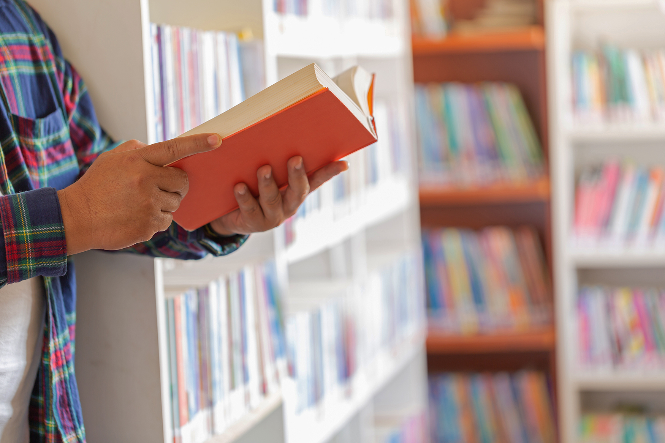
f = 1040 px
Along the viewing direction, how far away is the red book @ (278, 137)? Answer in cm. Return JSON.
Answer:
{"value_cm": 91.7}
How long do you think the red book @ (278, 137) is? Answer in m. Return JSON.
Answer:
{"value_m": 0.210}
